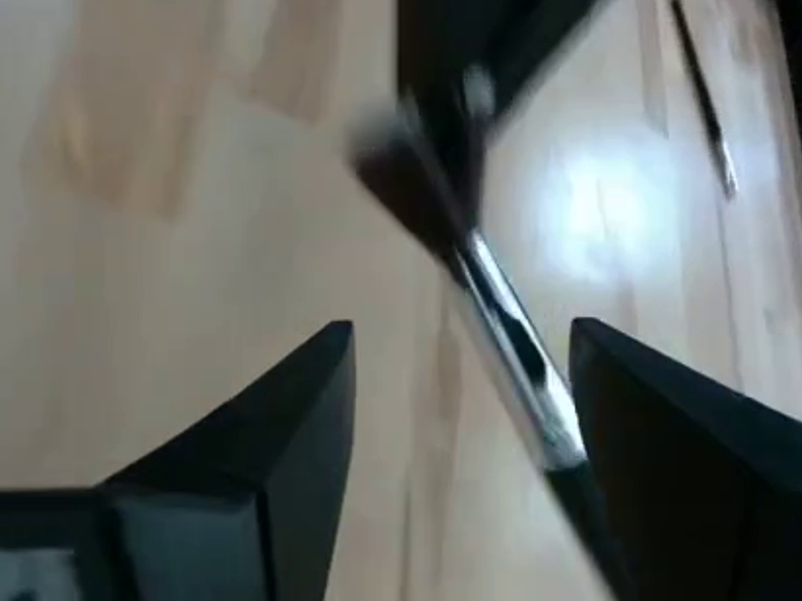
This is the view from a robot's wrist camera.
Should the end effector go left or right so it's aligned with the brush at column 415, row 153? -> Left, I think.
